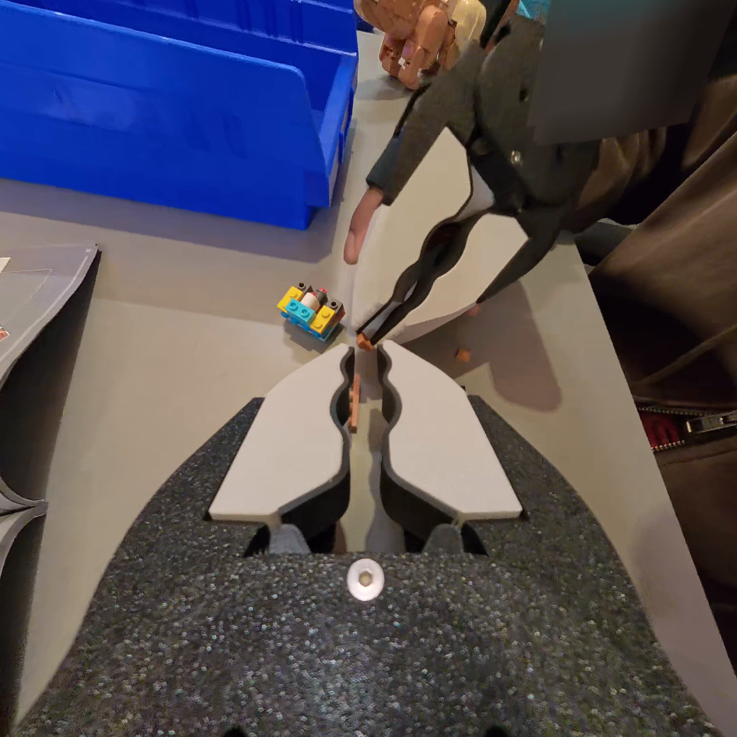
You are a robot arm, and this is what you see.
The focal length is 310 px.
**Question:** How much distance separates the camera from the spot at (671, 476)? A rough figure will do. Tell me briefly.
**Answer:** Depth: 20 cm.

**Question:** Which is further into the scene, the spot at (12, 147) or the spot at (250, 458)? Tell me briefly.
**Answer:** The spot at (12, 147) is deeper.

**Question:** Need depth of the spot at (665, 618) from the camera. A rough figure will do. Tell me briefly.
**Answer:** Roughly 15 cm.

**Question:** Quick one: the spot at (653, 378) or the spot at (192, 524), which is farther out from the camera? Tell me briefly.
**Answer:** The spot at (653, 378) is farther.

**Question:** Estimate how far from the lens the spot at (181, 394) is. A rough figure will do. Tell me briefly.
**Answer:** 17 cm.

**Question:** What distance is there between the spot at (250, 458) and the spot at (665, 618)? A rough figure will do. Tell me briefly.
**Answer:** It comes to 22 cm.

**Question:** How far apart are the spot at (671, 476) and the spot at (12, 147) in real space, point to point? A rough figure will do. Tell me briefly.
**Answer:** Just about 48 cm.

